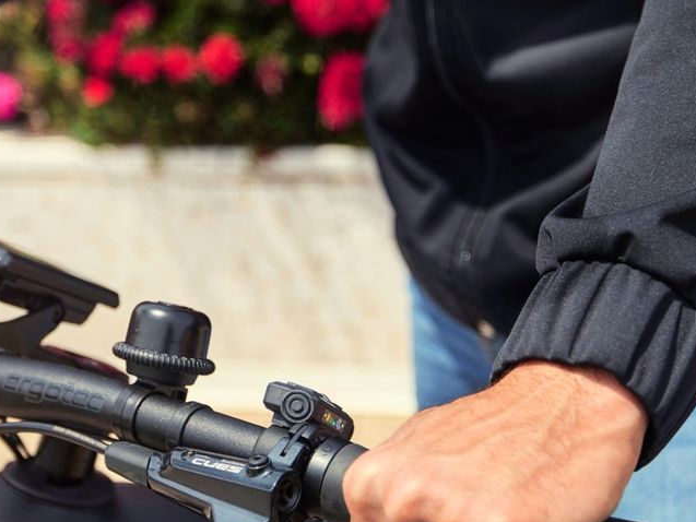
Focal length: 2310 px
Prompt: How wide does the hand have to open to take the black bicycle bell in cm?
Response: approx. 4 cm

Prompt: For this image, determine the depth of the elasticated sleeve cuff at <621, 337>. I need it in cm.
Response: approx. 95 cm

